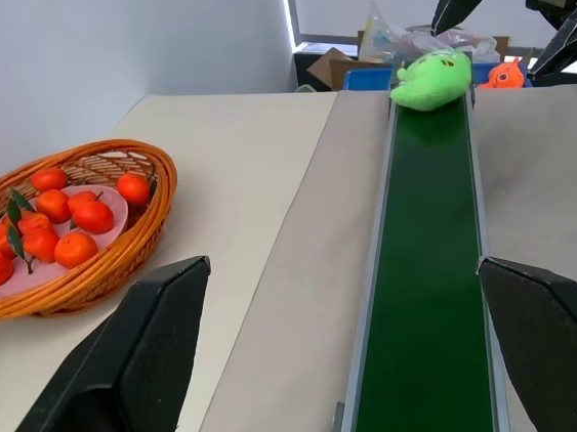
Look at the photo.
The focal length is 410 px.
The estimated depth of the toy at (437, 79) from the camera is 17.9 inches.
A ruler laid along the toy at (437, 79) would read about 3.9 inches.
